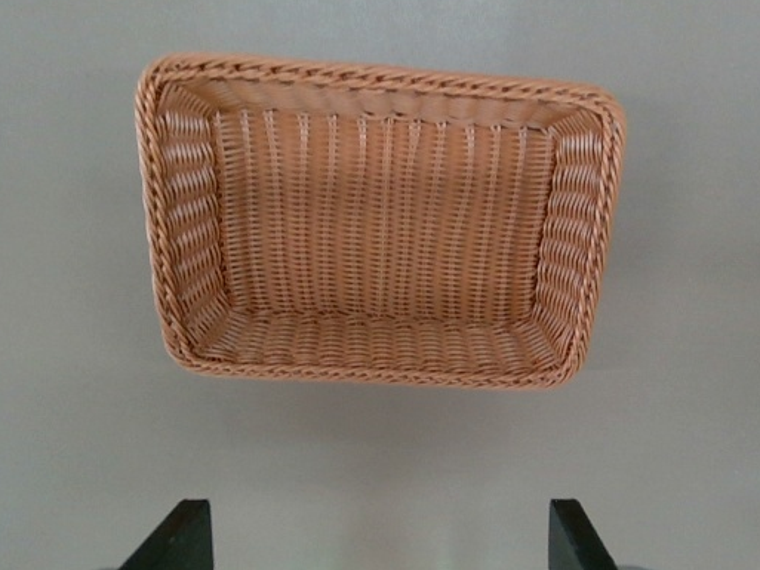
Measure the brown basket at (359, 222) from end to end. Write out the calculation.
Physical size ≈ 34.0 cm
Edge pixels: (146, 210), (608, 236)
Size in pixels = √((608 − 146)² + (236 − 210)²) = 463 px
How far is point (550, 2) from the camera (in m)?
0.432
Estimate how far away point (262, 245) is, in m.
0.484
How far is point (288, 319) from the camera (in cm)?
50.7
